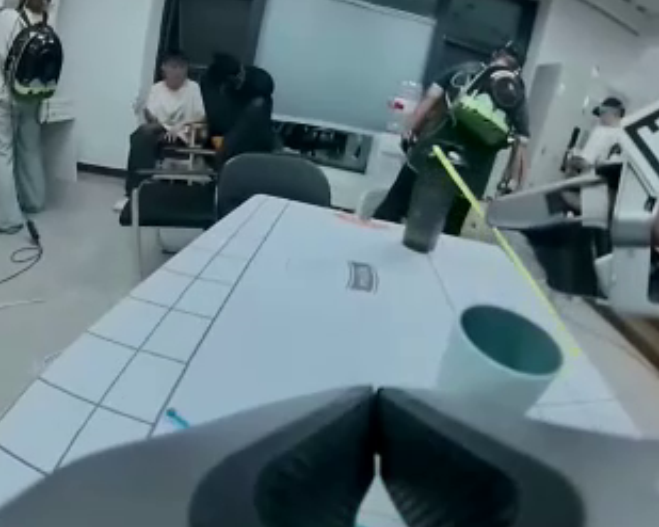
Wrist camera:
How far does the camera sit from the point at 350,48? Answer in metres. 2.661
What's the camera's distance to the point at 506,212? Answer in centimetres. 25.0
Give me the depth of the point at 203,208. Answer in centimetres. 142.8
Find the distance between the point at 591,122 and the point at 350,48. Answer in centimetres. 238.0
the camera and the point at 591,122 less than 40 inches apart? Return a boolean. False
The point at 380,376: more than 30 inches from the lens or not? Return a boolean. False
